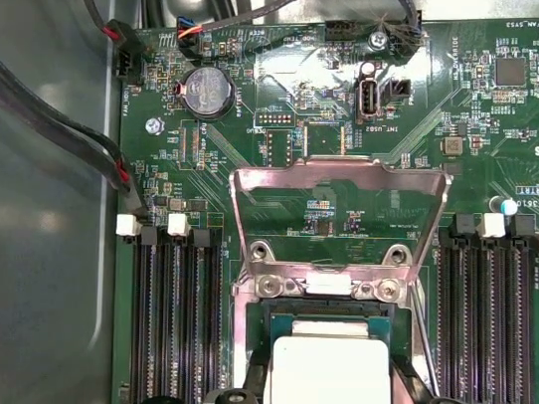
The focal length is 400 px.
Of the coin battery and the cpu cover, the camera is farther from the coin battery.
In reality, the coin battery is 2.3 centimetres wide.
